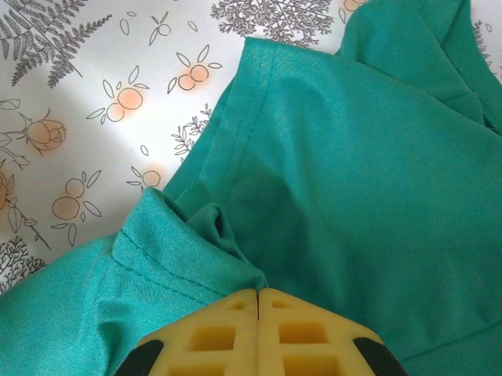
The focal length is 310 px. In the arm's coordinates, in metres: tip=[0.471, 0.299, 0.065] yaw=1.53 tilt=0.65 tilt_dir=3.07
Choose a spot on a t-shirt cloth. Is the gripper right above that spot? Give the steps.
T-shirt cloth: pixel (339, 183)
Spot straight below the gripper: (253, 287)
Error right in the image ≈ 0.037 m
Error up in the image ≈ 0.044 m
Image right, in the arm's axes = (cos(yaw), sin(yaw)) = (cos(1.53), sin(1.53)) = (0.041, 0.999)
Image up, in the arm's axes = (-sin(yaw), cos(yaw)) = (-0.999, 0.041)
Move = error right × image right + error up × image up = 0.037 × (0.041, 0.999) + 0.044 × (-0.999, 0.041) = (-0.042, 0.039) m
Target = tip + move = (0.471, 0.299) + (-0.042, 0.039) = (0.429, 0.338) m
Length of the move = √((-0.042)² + 0.039²) = 0.057 m
Lined up (within 0.02 m)? 0.057 ≥ 0.02, so no
